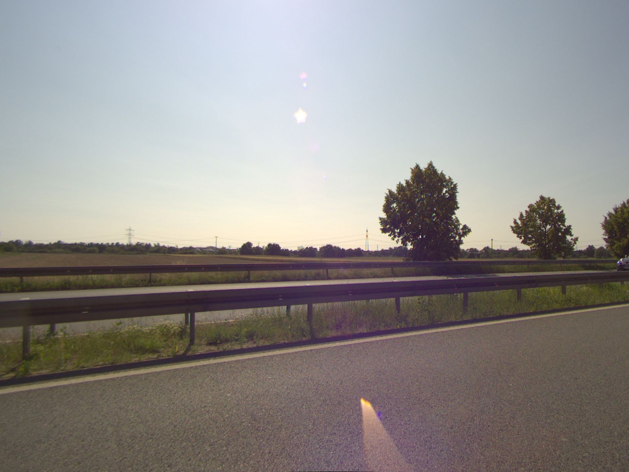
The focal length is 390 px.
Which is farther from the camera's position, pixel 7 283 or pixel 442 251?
pixel 442 251

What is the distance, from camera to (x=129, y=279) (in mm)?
15376

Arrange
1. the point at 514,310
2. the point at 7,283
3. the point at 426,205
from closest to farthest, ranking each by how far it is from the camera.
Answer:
the point at 514,310
the point at 7,283
the point at 426,205

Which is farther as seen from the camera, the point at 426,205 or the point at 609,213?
the point at 609,213

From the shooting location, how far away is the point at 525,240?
113ft

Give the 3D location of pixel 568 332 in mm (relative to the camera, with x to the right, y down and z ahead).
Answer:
(4245, 1544, 6222)

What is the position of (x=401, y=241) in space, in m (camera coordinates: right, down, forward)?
(6.27, 0.36, 27.47)

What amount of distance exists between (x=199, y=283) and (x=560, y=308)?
40.3 ft

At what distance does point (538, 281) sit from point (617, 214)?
1677 inches

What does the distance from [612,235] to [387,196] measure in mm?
32003

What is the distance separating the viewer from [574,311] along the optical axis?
810 cm

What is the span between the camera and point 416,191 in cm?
2842

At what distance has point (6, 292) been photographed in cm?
1282

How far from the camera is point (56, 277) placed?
14784 mm

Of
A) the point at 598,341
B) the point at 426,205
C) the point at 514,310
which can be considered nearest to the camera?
the point at 598,341

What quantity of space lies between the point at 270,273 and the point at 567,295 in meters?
11.8

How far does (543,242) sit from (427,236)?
14.0 metres

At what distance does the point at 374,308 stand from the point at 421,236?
1958cm

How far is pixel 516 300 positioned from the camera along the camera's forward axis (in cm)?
875

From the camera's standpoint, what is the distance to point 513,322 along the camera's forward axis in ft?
22.9

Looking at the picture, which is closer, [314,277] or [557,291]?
[557,291]

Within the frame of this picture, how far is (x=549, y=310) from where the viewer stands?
8209mm

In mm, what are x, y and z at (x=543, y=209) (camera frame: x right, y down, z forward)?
(20553, -2242, 33491)
